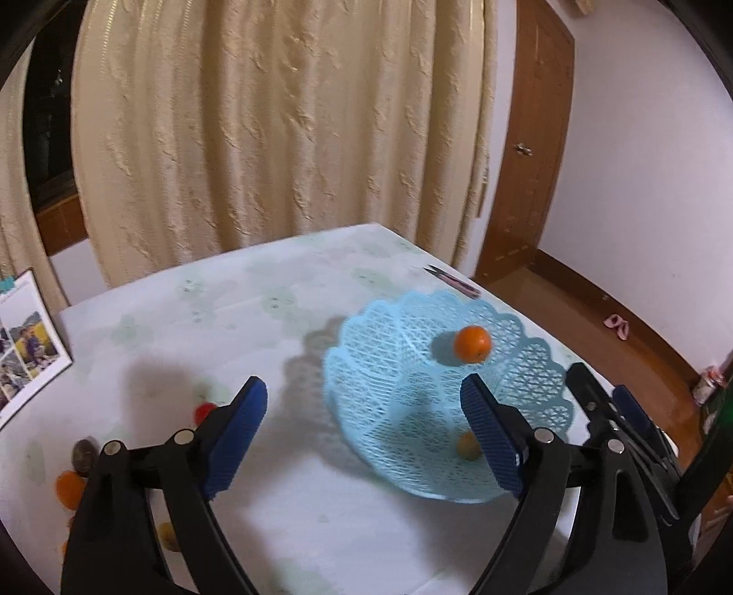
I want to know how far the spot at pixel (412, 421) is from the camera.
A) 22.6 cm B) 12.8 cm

A

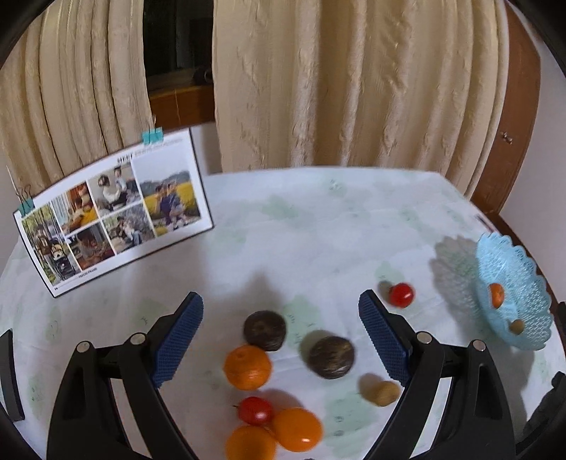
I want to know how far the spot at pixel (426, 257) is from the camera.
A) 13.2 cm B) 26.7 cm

B

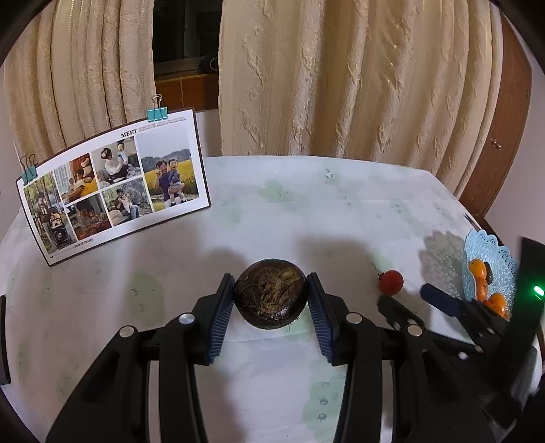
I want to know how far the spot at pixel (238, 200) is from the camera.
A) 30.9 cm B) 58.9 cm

A

